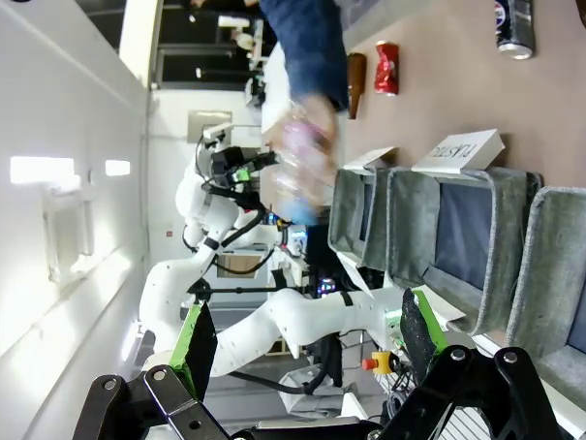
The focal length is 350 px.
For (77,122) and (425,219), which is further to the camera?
(77,122)

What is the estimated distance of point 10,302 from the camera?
155.3cm

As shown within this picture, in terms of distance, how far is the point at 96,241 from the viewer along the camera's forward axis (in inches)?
122.31

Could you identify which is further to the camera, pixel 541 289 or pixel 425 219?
pixel 425 219

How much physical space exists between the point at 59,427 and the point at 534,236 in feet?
9.38

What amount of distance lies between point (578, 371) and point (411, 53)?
0.69m

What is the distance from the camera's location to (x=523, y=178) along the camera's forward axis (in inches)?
15.25

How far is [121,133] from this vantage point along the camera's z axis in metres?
3.90

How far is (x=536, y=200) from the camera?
1.005ft

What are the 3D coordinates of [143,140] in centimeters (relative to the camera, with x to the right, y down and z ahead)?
(-234.7, -126.1, 514.6)

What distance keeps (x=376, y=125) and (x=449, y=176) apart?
1.495 feet

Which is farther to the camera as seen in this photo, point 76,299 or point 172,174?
point 172,174

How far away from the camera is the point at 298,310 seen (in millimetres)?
887

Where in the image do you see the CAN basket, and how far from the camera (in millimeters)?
(564, 276), 327 millimeters

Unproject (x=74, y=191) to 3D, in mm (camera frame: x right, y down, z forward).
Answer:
(-1850, -245, 2592)

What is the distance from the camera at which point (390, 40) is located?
0.79m

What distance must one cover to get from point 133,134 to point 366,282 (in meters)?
4.50

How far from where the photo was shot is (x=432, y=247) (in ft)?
2.07
